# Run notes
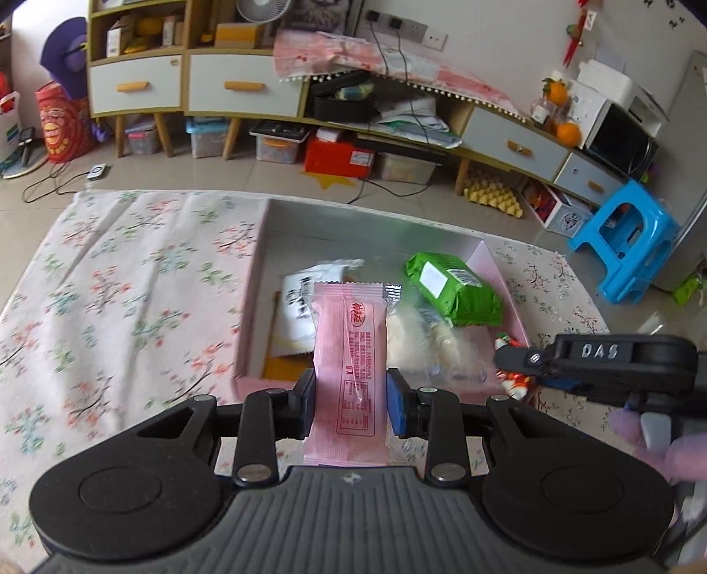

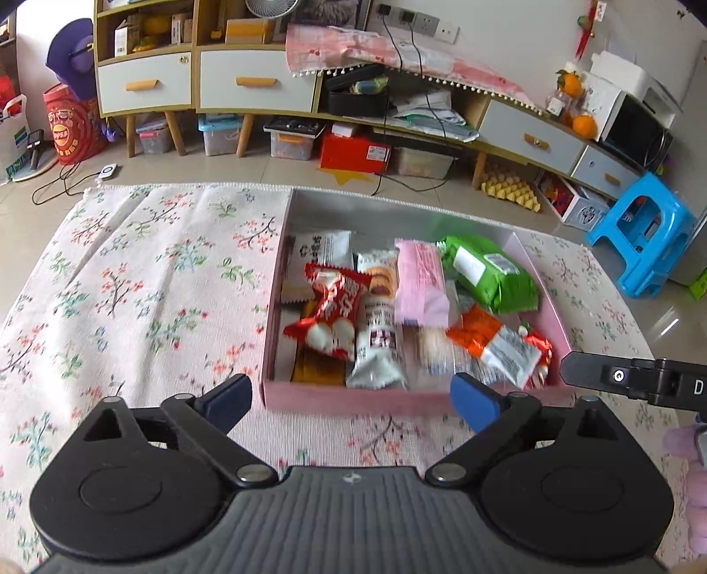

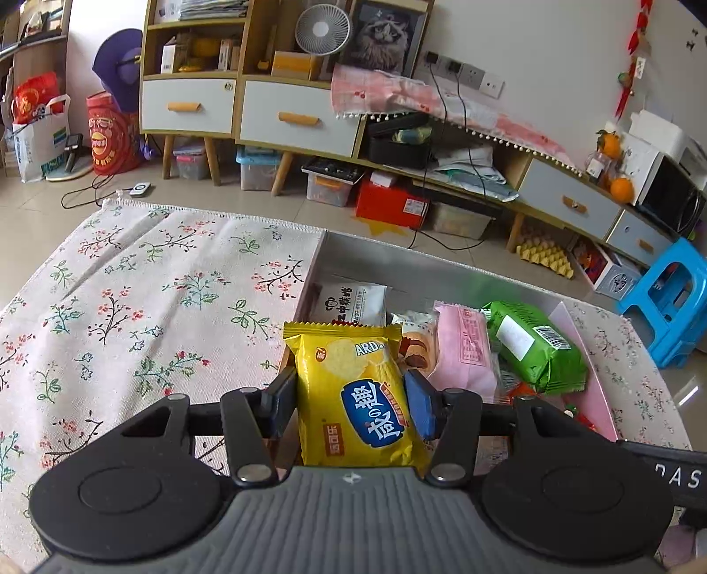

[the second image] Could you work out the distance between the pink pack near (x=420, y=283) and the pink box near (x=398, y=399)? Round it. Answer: My estimate is 0.09m.
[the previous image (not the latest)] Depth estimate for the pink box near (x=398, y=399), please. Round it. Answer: Depth: 0.19m.
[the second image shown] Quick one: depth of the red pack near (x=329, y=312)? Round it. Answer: Approximately 0.21m.
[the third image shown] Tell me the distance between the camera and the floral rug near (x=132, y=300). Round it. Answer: Looks like 0.22m.
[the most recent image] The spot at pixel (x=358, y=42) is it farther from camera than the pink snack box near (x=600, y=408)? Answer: Yes
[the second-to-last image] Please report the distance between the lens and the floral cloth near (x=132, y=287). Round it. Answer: Depth: 0.24m.
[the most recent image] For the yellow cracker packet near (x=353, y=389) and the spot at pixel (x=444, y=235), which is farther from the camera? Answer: Probably the spot at pixel (x=444, y=235).
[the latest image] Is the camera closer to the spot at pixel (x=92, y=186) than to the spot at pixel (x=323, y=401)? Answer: No
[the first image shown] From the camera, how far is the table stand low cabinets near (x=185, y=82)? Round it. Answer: The depth is 0.74m.
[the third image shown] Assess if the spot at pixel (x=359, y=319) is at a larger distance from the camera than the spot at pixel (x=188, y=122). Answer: No
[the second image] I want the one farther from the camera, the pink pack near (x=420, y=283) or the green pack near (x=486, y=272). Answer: The farther one is the green pack.
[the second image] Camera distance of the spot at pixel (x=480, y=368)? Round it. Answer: It's 0.23m away.
